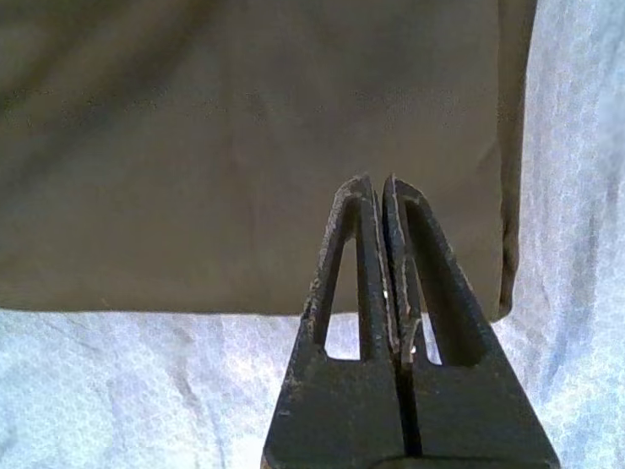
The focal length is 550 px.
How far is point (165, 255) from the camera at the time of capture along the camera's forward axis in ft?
0.909

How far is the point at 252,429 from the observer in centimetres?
31.3

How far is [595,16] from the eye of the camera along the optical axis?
0.231 m

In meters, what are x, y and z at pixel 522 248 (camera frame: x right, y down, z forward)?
(0.103, 0.007, 0.266)

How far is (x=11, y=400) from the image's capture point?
0.342 metres

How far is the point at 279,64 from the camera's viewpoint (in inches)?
9.39

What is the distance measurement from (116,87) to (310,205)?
10.2cm

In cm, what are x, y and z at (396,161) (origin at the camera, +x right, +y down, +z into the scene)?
(3.8, -3.3, 25.0)

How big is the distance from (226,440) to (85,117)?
191 millimetres

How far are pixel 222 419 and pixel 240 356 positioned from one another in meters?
0.043

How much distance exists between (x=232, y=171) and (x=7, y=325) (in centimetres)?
17.6

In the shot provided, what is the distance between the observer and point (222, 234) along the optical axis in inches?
10.63

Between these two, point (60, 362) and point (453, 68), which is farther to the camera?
point (60, 362)

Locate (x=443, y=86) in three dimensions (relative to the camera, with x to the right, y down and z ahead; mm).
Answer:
(57, -65, 236)

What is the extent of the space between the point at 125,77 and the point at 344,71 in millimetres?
97

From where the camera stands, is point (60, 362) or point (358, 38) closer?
point (358, 38)

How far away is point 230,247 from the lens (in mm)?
272

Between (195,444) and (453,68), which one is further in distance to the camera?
(195,444)

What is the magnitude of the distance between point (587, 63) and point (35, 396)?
0.352 metres

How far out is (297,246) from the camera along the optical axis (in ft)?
0.864

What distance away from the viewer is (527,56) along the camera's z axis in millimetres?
239
